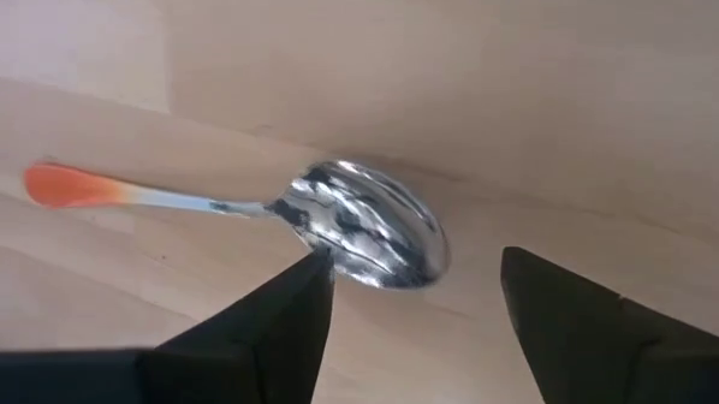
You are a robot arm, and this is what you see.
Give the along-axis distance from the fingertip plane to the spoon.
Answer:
approximately 1.1 cm
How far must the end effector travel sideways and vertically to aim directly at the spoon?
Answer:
1.9 cm left, then 1.2 cm up
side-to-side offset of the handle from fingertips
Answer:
16.1 cm left
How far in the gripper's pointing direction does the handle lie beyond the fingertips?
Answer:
approximately 7.5 cm
